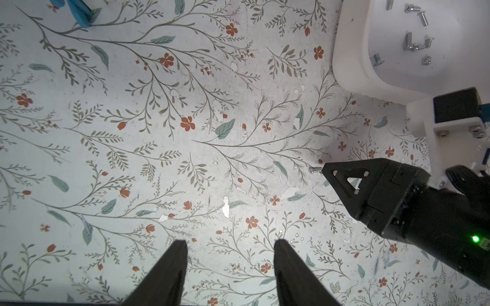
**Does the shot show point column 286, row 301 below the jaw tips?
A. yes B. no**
A. yes

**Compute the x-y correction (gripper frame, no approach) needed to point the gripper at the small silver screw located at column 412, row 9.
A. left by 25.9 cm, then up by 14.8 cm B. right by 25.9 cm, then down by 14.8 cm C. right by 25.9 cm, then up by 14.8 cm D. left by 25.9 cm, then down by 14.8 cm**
C. right by 25.9 cm, then up by 14.8 cm

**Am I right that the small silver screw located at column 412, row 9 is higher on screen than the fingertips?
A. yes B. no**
A. yes

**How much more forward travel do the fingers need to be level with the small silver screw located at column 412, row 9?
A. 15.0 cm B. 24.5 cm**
B. 24.5 cm

